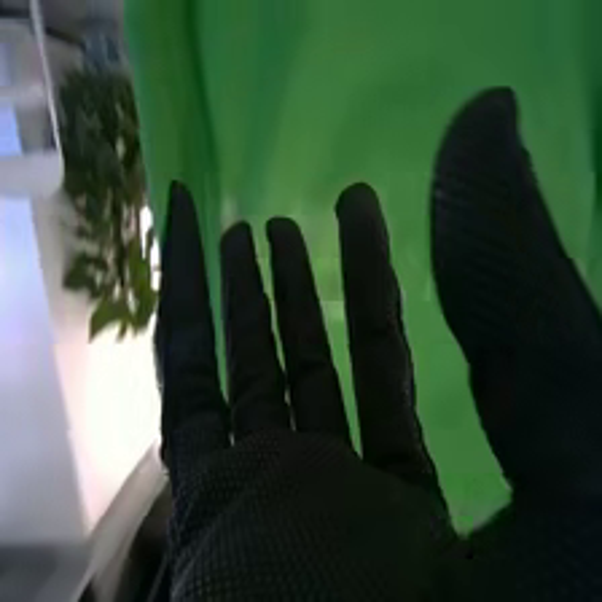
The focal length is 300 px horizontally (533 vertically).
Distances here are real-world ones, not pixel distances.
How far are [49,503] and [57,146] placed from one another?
1.689m

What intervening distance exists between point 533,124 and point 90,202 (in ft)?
9.392

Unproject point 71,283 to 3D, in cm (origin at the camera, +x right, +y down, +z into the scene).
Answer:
(-189.0, -7.0, 244.3)

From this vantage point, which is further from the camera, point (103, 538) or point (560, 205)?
point (103, 538)

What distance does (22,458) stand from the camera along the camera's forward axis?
249.6cm

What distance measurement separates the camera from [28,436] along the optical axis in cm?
246.2

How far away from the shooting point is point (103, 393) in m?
2.755

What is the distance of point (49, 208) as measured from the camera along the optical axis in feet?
7.508

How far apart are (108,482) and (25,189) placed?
61.71 inches

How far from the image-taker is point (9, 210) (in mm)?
2210

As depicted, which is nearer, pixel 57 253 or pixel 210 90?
pixel 210 90

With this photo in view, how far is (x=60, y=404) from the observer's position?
2416mm

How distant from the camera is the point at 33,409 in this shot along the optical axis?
95.51 inches

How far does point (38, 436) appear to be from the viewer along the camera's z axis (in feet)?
8.068

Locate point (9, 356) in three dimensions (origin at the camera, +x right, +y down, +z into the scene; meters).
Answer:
(-2.311, 0.253, 2.365)

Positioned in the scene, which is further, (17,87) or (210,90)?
(17,87)

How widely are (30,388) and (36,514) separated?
665 mm
